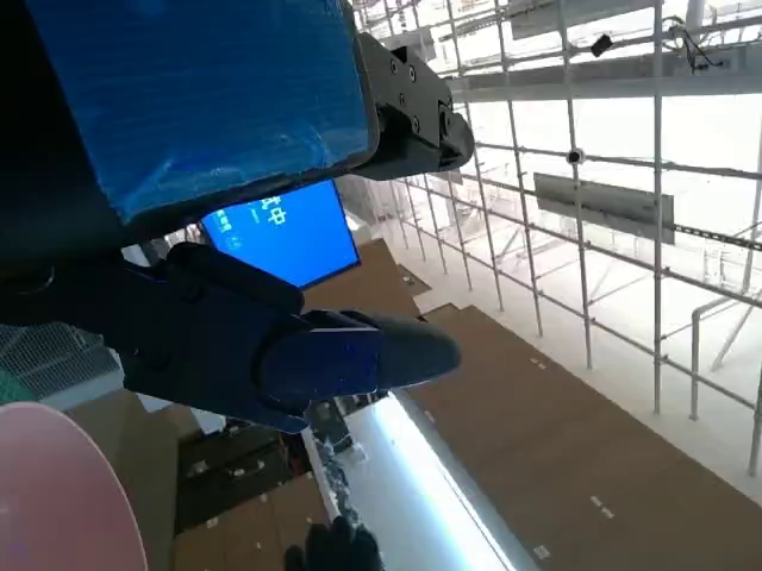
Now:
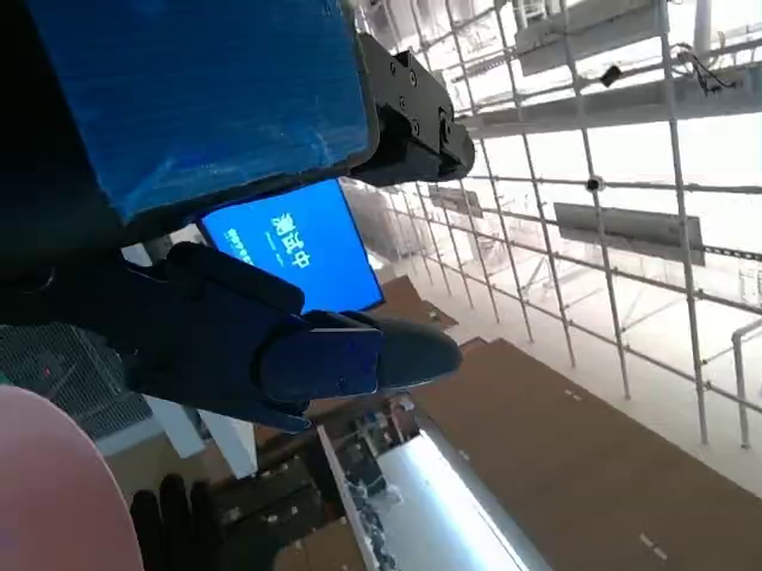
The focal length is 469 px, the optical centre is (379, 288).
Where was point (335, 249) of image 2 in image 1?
[312, 208]
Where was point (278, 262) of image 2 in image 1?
[252, 218]
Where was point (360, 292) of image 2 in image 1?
[336, 254]
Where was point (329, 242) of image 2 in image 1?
[306, 200]
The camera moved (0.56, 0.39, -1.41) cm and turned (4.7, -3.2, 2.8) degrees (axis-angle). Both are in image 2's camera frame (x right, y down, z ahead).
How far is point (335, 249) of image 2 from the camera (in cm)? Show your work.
In image 1: (312, 208)
Lens distortion: small
Corrected for the turn = (312, 208) rotated by (-4.7, 3.2, -2.8) degrees = (336, 250)
Shift in x = 336 - 335 = 1 px, too small to triangulate
Depth by eye ≈ 128.6 cm
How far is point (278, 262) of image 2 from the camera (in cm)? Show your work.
In image 1: (252, 218)
Lens distortion: small
Corrected for the turn = (252, 218) rotated by (-4.7, 3.2, -2.8) degrees = (278, 263)
Shift in y = 263 - 262 = 1 px, too small to triangulate
Depth by eye ≈ 121.4 cm
